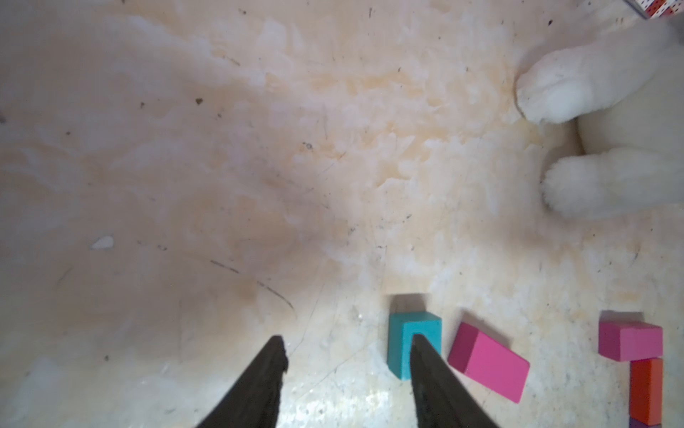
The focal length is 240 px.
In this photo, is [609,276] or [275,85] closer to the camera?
[275,85]

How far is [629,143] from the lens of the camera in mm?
178

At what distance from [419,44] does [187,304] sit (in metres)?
0.202

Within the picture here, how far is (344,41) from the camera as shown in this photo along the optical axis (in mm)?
146

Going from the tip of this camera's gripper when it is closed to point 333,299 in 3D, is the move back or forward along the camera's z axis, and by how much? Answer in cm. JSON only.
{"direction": "forward", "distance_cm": 4.1}

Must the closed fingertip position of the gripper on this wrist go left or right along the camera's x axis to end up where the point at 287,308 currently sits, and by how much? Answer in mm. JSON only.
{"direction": "left", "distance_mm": 30}

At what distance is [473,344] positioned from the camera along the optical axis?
15.4cm

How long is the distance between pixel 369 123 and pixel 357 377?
0.466ft

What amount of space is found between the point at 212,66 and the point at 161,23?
1.02 inches

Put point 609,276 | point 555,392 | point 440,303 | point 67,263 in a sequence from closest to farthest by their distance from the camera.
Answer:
point 67,263 < point 440,303 < point 555,392 < point 609,276

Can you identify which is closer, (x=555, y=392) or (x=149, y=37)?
(x=149, y=37)

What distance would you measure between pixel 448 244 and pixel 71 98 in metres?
0.209

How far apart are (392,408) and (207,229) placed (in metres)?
0.145

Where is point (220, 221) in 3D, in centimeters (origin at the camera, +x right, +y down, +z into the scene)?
(-6.0, 0.4, 11.7)

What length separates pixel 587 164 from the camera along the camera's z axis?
19.4 cm

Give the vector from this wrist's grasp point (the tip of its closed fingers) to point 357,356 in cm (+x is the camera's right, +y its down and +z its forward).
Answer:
(0.8, 2.9, 4.5)

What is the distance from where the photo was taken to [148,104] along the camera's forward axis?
0.354 ft

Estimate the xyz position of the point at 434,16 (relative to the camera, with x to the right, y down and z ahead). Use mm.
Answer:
(65, -133, 174)

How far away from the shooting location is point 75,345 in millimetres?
96

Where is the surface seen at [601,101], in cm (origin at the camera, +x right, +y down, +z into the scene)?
(19.3, -7.7, 18.0)

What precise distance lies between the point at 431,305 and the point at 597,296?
0.684 ft

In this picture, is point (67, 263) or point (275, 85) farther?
point (275, 85)

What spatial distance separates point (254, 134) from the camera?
12.4 centimetres

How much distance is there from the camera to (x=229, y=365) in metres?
0.115

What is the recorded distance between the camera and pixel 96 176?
10.0cm

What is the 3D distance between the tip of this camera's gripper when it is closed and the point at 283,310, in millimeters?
44

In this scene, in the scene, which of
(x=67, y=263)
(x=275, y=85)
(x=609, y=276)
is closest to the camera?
(x=67, y=263)
